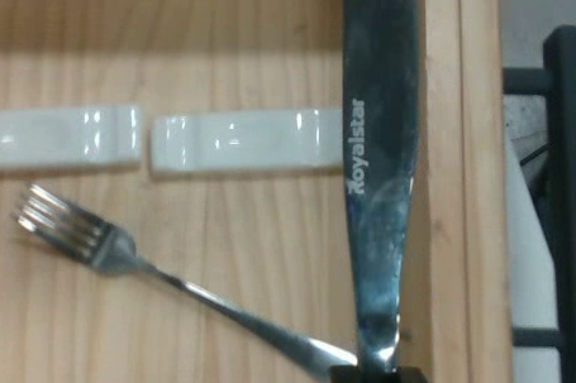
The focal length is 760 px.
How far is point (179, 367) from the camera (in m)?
0.419
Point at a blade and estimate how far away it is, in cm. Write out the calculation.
Position in the image: (380, 81)
Opposite edges: (344, 170), (414, 170)
Size in the image = 414 − 344 = 70 px
True size ≈ 1.5 cm
Depth = focal length × true size / size in the image = 760 × 1.5 / 70 = 16.3 cm
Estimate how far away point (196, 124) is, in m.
0.434
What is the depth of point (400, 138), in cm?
16.9
